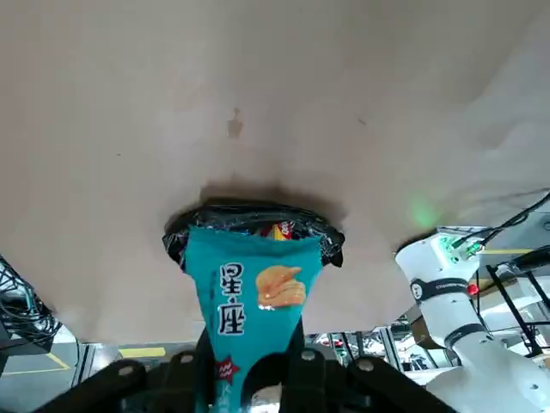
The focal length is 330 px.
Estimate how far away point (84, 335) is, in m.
1.121
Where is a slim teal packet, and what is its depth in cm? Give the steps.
Pixel: (254, 280)
Opposite edges: (242, 386), (255, 236)
Apparent size = sqrt((255 - 242)**2 + (386 - 236)**2) = 151 px
Actual size ~ 5.6 cm
Depth = focal length * actual size / apparent size = 330 * 5.6 / 151 = 12.2 cm
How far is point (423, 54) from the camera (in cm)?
45.5
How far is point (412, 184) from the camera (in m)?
0.672
